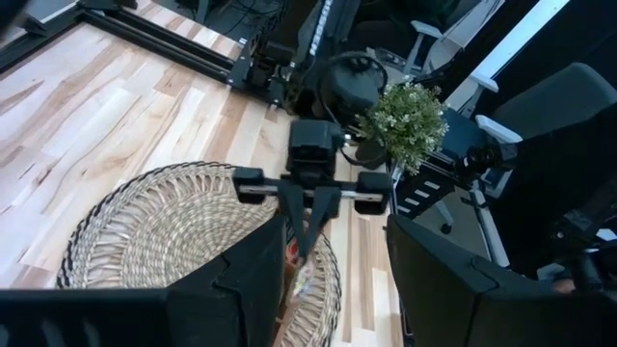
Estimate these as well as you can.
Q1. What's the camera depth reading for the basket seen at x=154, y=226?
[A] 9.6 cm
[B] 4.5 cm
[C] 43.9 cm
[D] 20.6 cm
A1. C

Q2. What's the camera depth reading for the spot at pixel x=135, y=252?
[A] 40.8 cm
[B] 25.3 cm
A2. A

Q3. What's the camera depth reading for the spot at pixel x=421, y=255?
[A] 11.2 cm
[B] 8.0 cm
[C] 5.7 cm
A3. B

